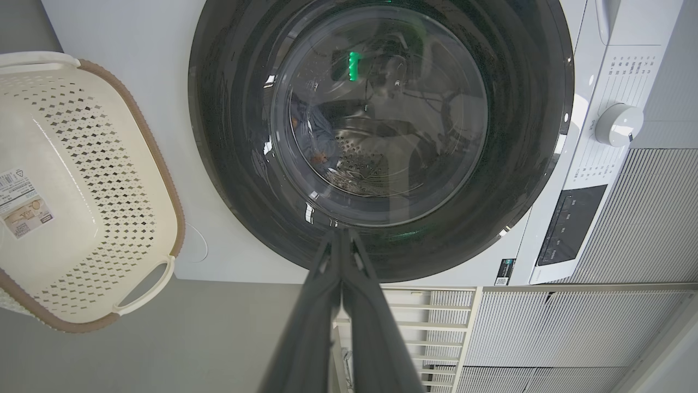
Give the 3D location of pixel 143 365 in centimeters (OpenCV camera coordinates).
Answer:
(-38.8, 33.5, 48.2)

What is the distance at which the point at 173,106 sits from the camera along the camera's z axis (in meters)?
0.364

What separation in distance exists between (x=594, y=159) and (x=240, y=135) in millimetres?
470

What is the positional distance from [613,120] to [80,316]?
0.661 meters

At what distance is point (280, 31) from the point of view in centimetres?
30.5

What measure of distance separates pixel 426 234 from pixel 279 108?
0.283m

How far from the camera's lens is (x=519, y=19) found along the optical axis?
0.266m

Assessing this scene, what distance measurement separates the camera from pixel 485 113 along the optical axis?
0.335m

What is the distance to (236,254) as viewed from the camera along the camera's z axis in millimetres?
491

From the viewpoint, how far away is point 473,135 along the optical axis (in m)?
0.353

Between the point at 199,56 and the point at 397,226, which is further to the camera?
the point at 397,226

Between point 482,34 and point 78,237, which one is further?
point 78,237

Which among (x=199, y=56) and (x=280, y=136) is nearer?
(x=199, y=56)

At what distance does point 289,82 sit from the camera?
358 mm

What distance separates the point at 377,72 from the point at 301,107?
0.116 m

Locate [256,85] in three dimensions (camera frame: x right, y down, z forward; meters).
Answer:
(-0.116, -0.132, 0.334)

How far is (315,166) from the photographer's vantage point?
0.414 metres

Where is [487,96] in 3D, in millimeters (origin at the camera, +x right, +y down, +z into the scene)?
(173, -114, 324)

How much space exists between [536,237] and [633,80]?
9.29 inches

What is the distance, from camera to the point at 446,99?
34.5 centimetres

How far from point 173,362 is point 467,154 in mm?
712
